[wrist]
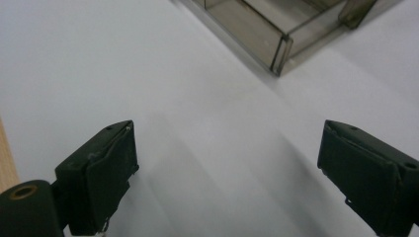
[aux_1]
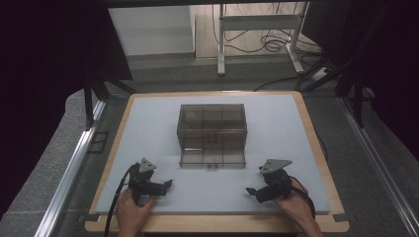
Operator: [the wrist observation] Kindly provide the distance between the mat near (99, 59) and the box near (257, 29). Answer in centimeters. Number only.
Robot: 10.5
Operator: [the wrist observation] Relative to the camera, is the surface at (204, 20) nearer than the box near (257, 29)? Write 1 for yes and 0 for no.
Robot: 0
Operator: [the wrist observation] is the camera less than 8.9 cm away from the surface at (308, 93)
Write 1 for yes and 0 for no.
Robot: 0
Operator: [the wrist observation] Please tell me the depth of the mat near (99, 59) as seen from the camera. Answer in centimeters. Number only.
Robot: 14.4
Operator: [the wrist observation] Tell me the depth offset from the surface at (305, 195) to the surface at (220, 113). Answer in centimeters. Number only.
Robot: 2.0
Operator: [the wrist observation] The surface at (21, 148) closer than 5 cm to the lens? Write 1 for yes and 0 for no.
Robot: 0
